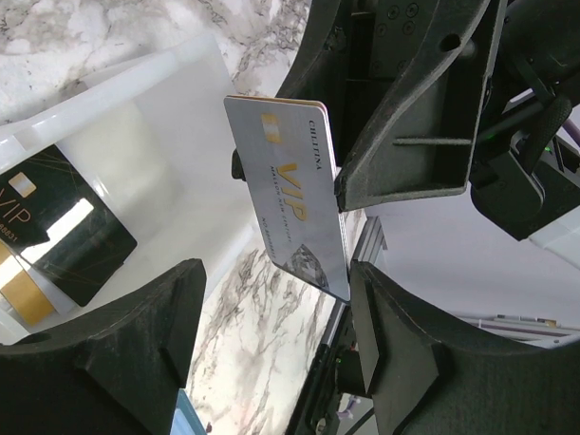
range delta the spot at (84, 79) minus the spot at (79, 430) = 6 inches
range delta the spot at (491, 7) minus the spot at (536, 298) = -22 inches
